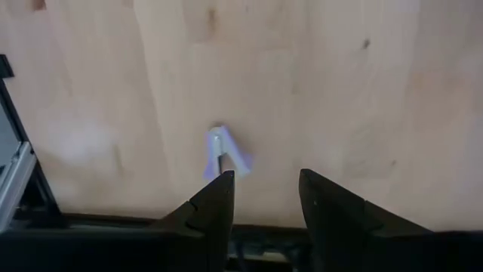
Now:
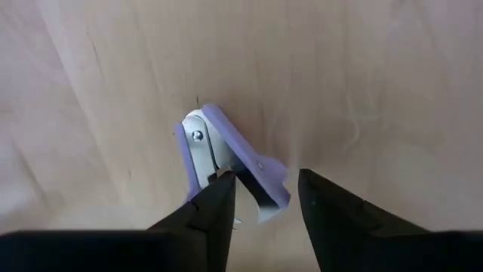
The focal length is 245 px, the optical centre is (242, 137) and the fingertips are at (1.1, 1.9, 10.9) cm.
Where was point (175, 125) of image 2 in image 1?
[204, 132]
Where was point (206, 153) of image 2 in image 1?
[219, 145]
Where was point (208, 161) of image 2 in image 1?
[219, 149]
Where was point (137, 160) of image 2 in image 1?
[181, 147]
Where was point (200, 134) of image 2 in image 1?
[217, 137]
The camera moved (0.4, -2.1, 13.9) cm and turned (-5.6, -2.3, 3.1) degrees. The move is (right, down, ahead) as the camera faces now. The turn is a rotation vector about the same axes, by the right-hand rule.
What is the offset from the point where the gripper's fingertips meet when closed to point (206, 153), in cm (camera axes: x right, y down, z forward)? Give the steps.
Same point in image 1: (219, 145)
Lens distortion: small
Without the rotation = (219, 145) rotated by (5.6, 2.3, -3.1) degrees = (229, 122)
Disparity in y = 122 − 153 = -31 px
Pixels from centre = 122 − 137 = -15 px
Depth = (focal length × move down − pixels from centre × move ahead) ÷ disparity = (245 × (-2.1) − (-15) × 13.9) ÷ (-31) = (-514.5 − (-208.5)) ÷ (-31) = -306 ÷ (-31) = 9.9 cm
Right of the camera = (x − centre x) × depth ÷ focal length = (206 − 242) × 9.9 ÷ 245 = -1.5 cm
Down from the camera = (y − centre y) × depth ÷ focal length = (153 − 137) × 9.9 ÷ 245 = 0.6 cm
From the fingertips = (right, down, depth) − fingertips = (-1.5, 0.6, 9.9) − (1.1, 1.9, 10.9) = (-2.6, -1.3, -1.0) cm
If I closed now, would that point be between the fingertips? maybe
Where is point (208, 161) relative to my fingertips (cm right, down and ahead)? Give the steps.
Same point in image 1: (219, 149)
Lens distortion: small
Without the rotation = (219, 149) rotated by (5.6, 2.3, -3.1) degrees = (229, 126)
Disparity in y = 126 − 161 = -35 px
Pixels from centre = 126 − 137 = -11 px
Depth = (focal length × move down − pixels from centre × move ahead) ÷ disparity = (245 × (-2.1) − (-11) × 13.9) ÷ (-35) = (-514.5 − (-152.9)) ÷ (-35) = -361.6 ÷ (-35) = 10.3 cm
Right of the camera = (x − centre x) × depth ÷ focal length = (208 − 242) × 10.3 ÷ 245 = -1.4 cm
Down from the camera = (y − centre y) × depth ÷ focal length = (161 − 137) × 10.3 ÷ 245 = 1.0 cm
From the fingertips = (right, down, depth) − fingertips = (-1.4, 1.0, 10.3) − (1.1, 1.9, 10.9) = (-2.5, -0.9, -0.6) cm
If I closed now, would that point be between the fingertips? maybe
